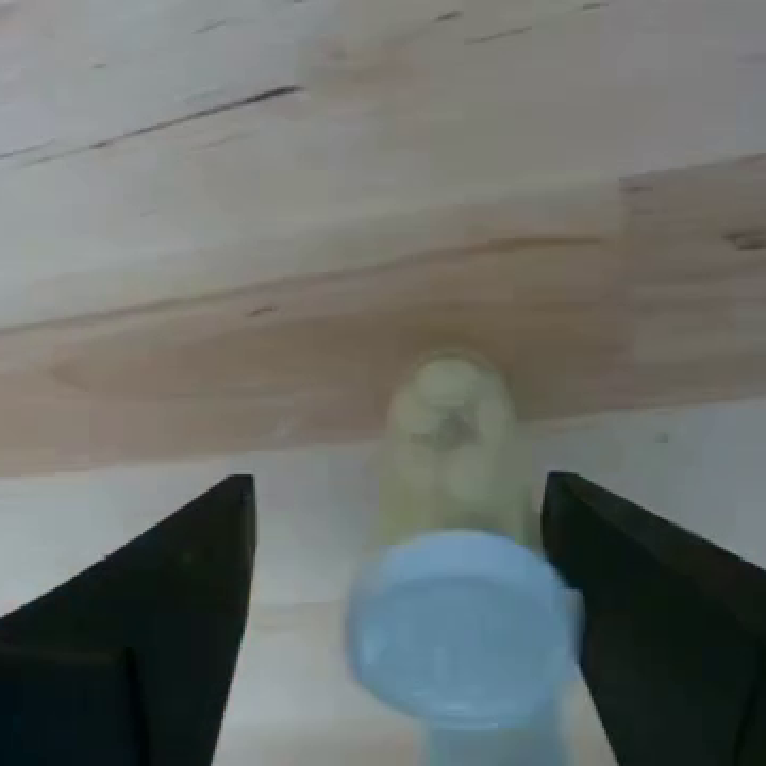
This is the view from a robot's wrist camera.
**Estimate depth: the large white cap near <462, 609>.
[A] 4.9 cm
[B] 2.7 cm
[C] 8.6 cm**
C

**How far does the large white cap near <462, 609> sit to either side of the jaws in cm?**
Right: 0.7 cm.

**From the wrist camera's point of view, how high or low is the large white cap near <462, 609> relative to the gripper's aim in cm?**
Down: 0.1 cm.

